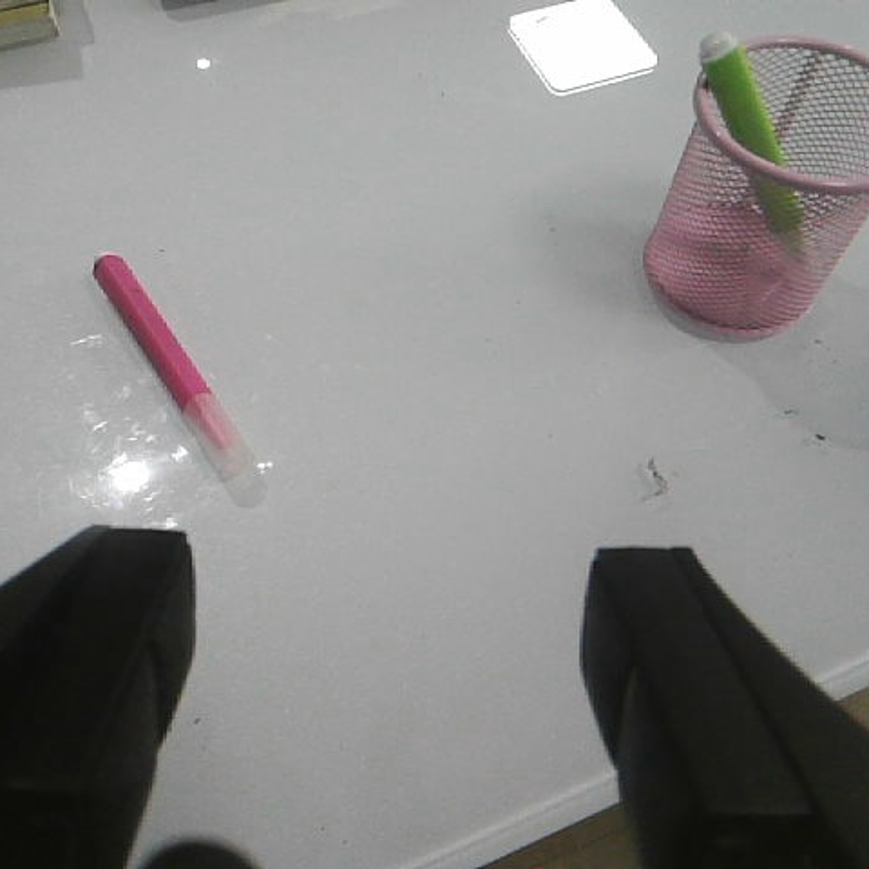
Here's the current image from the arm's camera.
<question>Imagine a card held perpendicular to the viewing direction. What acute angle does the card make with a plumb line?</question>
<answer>60°.</answer>
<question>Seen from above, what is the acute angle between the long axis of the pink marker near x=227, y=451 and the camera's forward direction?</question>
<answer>40°.</answer>
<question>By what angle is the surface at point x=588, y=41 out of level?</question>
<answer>0°.</answer>
